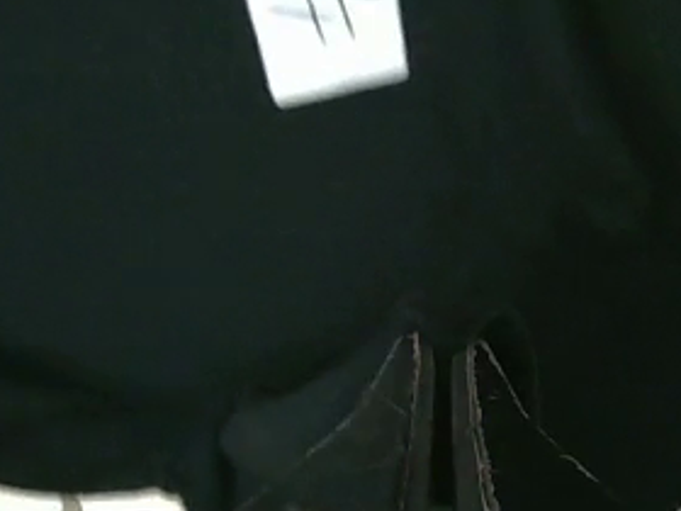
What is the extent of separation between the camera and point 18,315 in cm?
37.7

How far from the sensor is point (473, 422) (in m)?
0.107

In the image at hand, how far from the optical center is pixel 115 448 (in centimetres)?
36.1

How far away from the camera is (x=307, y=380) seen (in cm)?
31.5

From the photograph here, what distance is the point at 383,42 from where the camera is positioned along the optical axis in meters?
0.274

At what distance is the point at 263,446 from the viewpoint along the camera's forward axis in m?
0.316

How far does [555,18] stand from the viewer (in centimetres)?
23.7

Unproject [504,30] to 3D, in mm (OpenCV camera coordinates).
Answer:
(44, -60, 251)

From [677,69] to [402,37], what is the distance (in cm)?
7.8

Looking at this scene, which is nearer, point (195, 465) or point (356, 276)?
point (356, 276)

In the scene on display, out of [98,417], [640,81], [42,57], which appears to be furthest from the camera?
[98,417]

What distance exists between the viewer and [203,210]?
12.64 inches

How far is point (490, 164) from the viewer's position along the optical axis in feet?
0.869

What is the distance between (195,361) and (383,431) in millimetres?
244

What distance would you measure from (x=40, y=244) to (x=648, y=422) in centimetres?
22.8

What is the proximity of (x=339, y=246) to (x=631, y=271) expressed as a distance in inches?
3.62

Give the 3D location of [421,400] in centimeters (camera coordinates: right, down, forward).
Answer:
(1.0, 1.7, 11.5)

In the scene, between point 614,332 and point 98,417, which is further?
point 98,417

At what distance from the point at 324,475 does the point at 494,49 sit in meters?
0.185

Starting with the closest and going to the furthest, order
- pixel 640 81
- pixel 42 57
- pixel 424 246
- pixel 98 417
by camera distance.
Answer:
1. pixel 640 81
2. pixel 424 246
3. pixel 42 57
4. pixel 98 417

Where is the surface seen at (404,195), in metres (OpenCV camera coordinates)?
(0.019, -0.018, 0.282)

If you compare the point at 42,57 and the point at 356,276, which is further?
the point at 42,57
